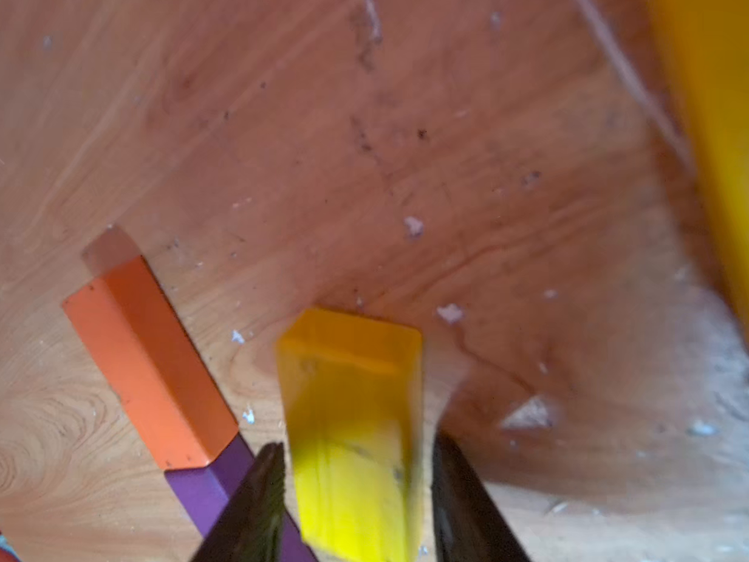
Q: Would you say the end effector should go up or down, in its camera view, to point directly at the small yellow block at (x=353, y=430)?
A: up
